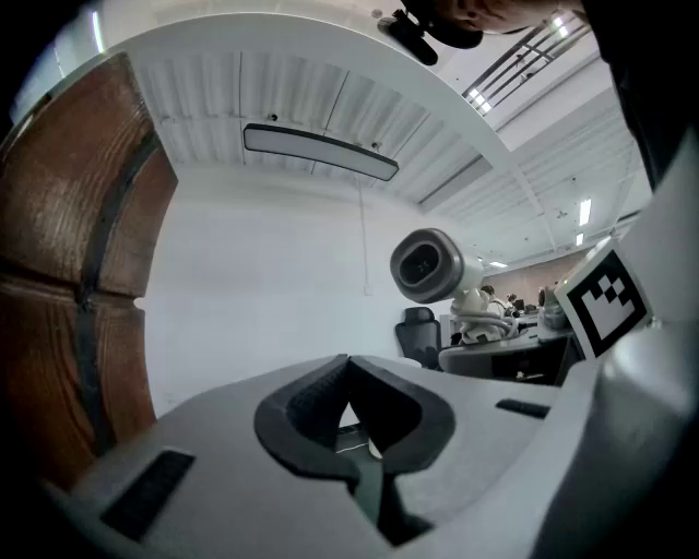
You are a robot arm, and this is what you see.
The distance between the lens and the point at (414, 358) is 61.8 in.
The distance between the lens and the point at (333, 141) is 47.9 in.
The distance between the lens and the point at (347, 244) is 76.1 in.
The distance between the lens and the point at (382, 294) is 73.8 in.
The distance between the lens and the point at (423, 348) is 63.9 in.
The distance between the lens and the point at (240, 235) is 59.3 in.
